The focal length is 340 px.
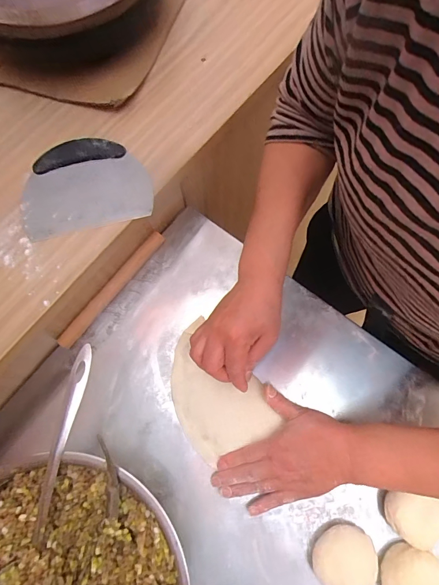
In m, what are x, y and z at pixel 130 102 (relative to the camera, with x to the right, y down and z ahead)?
(-0.118, -0.252, 0.451)

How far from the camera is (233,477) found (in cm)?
38.9

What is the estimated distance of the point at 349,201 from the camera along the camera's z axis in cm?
29.6

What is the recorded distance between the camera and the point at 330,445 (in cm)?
35.4

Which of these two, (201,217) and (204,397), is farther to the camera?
(201,217)

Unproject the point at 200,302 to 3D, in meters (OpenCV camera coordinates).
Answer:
(-0.026, 0.013, 0.467)

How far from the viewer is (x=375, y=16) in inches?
8.00

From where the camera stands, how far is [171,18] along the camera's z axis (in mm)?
491

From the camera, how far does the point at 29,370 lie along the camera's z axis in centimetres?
45.0

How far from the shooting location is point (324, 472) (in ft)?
1.18

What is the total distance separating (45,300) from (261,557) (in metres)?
0.38

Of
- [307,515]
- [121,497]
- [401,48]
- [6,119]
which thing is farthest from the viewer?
[6,119]

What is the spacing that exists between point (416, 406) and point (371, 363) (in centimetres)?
7.1

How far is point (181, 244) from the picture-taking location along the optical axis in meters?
0.49

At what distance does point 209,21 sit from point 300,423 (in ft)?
1.88

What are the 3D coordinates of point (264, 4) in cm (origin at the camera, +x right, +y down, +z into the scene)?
(6.8, -43.9, 51.7)

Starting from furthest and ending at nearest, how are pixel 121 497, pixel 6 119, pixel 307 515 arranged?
1. pixel 6 119
2. pixel 307 515
3. pixel 121 497

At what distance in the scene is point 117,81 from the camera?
47.8 cm

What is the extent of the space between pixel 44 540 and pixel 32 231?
0.33 metres

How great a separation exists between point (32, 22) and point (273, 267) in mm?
374

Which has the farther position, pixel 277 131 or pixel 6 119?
pixel 6 119

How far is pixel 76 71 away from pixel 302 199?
356 millimetres

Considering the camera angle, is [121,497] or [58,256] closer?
[121,497]
